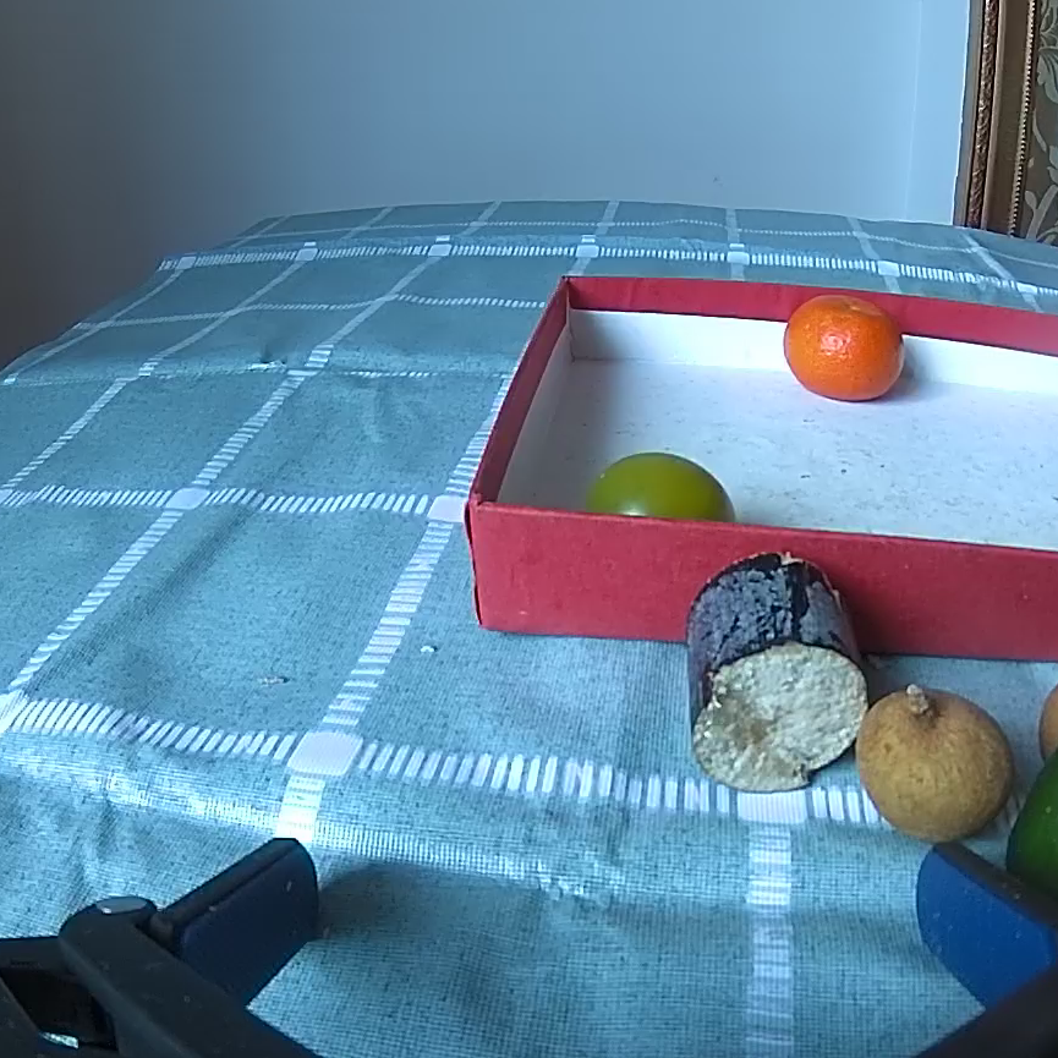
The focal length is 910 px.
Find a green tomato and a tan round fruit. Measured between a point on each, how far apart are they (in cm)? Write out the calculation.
Green tomato: pixel (647, 483), depth: about 20.5 cm
Tan round fruit: pixel (933, 760), depth: about 15.2 cm
Offset in the image plane: about 7.4 cm
Depth offset = 20.5 - 15.2 = 5.3 cm
Straight-line distance = sqrt(offset in the image plane^2 + depth offset^2) = sqrt(7.4^2 + 5.3^2) = 9.1 cm
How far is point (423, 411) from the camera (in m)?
0.32
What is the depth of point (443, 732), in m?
0.19
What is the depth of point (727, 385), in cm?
32.8
